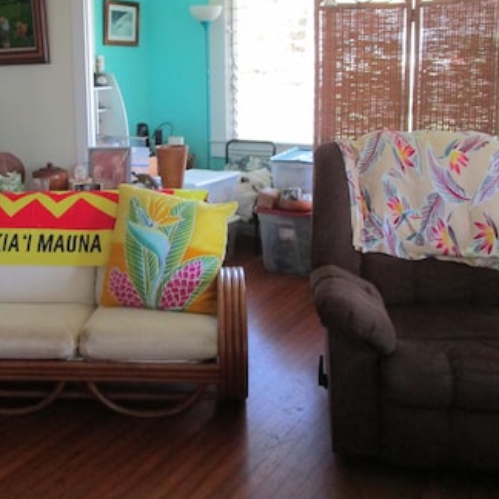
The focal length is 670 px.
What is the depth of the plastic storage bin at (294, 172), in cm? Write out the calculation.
Endpoints: (304, 146), (305, 193)
Real size ≈ 31.5 cm
Size in pixels = √((305 − 304)² + (193 − 146)²) = 47 px
Depth = focal length × real size ÷ size in pixels = 670 × 31.5 ÷ 47 = 449.0 cm
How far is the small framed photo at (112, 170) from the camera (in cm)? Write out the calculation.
Endpoints: (87, 167), (131, 167)
Real size ≈ 23.1 cm
Size in pixels = 131 − 87 = 44 px
Depth = focal length × real size ÷ size in pixels = 670 × 23.1 ÷ 44 = 351.8 cm
